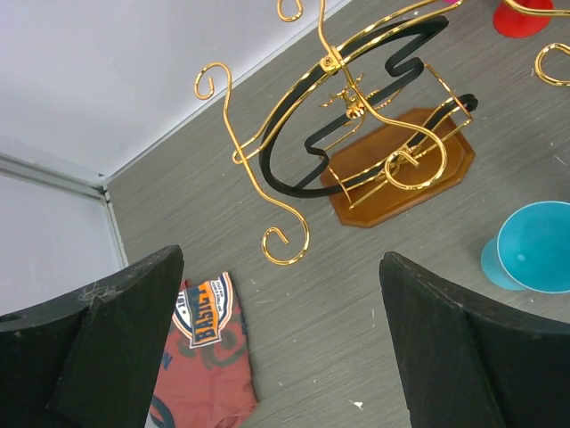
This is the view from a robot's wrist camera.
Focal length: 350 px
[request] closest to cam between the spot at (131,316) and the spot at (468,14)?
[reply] The spot at (131,316)
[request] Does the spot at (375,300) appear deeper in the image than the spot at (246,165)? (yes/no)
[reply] Yes
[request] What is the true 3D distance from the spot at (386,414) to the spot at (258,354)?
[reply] Approx. 20.8 cm
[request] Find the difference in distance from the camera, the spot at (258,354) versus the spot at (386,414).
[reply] Approx. 9.0 cm
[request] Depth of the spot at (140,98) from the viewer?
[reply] Approx. 66.0 cm
